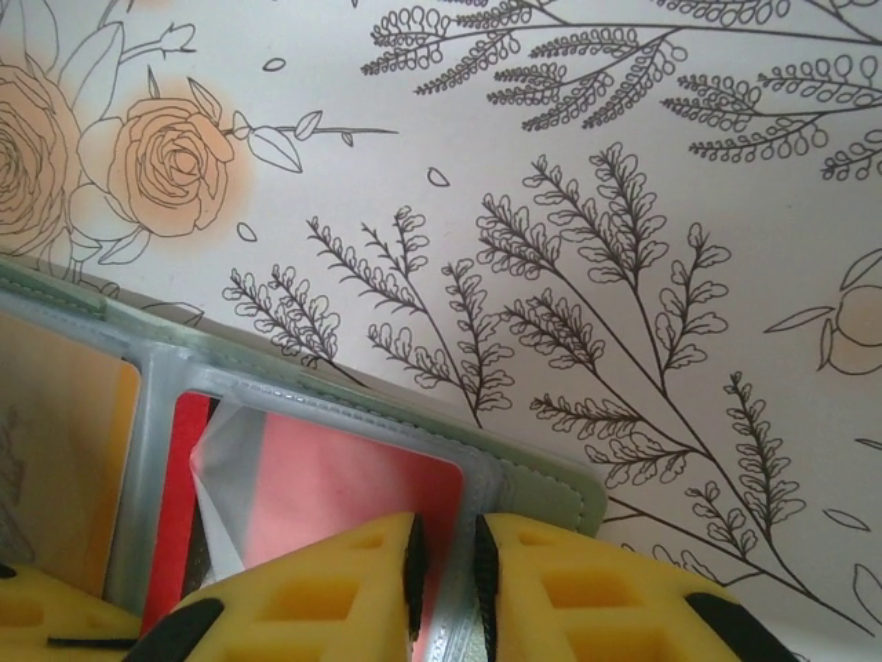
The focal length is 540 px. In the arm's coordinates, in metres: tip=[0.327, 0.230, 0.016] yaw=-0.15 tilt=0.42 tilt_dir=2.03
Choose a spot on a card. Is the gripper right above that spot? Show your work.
Card: at (69, 393)
Going straight down, the gripper lands at: (451, 535)
Error right in the picture ≈ -0.076 m
Error up in the picture ≈ 0.023 m
Picture right, in the arm's axes = (cos(yaw), sin(yaw)) = (cos(-0.15), sin(-0.15)) = (0.989, -0.149)
Picture up, in the arm's axes = (-sin(yaw), cos(yaw)) = (0.149, 0.989)
Move = error right × picture right + error up × picture up = -0.076 × (0.989, -0.149) + 0.023 × (0.149, 0.989) = (-0.072, 0.034) m
Goal = tip + move = (0.327, 0.230) + (-0.072, 0.034) = (0.255, 0.264) m
Length of the move = √((-0.072)² + 0.034²) = 0.080 m
Lined up (within 0.02 m)? 0.080 ≥ 0.02, so no
